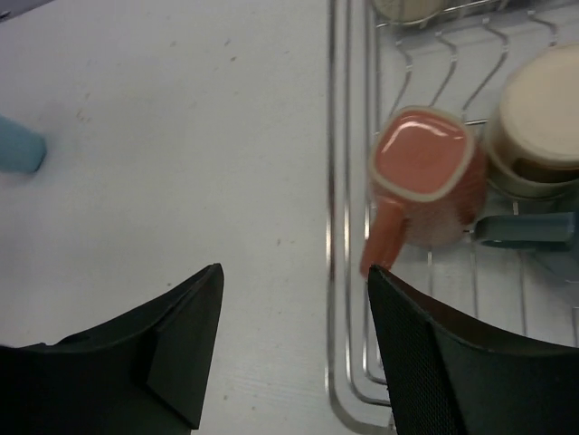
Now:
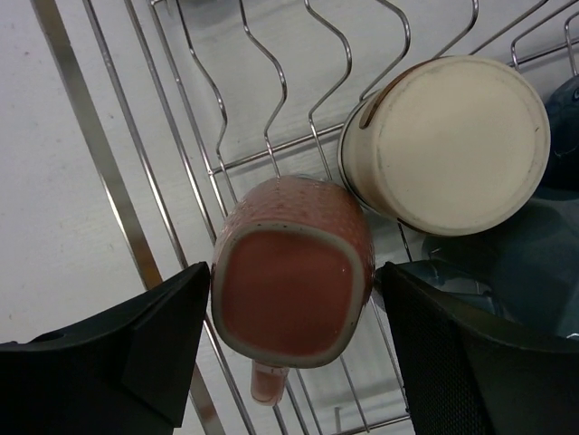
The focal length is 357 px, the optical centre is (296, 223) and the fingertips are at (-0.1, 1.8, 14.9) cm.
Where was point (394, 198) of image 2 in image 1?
[519, 135]
